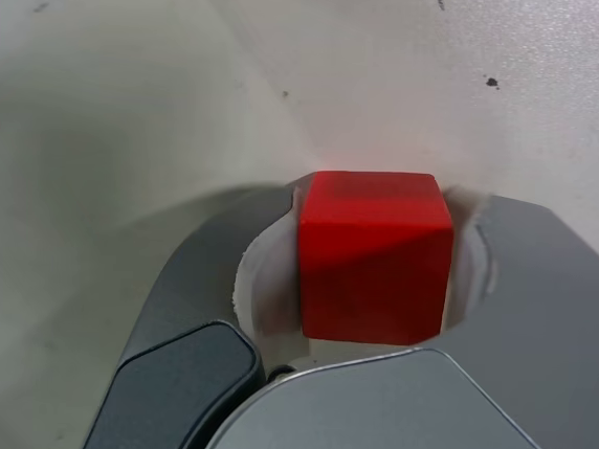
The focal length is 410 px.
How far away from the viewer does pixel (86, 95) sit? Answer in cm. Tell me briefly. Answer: Looks like 14.2 centimetres.
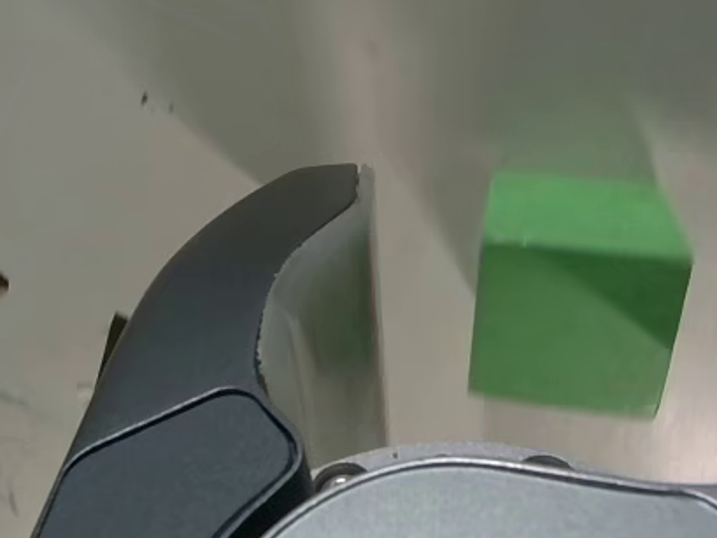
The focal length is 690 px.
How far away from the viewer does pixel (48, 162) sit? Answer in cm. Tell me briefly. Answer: Looks like 20.0 centimetres.
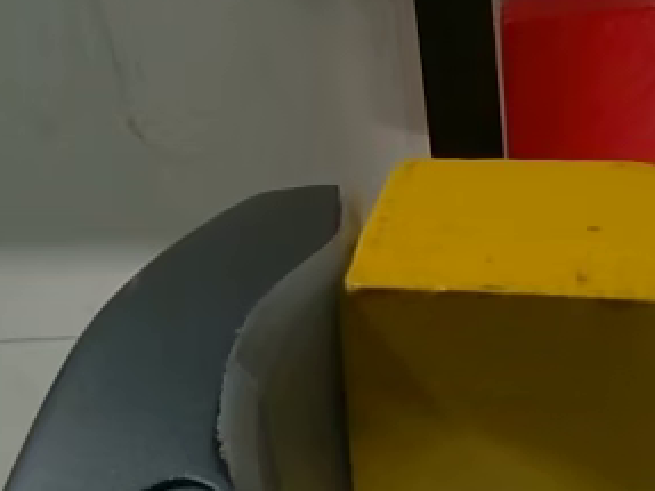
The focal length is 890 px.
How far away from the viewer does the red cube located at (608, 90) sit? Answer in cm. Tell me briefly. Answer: Looks like 16.7 centimetres.
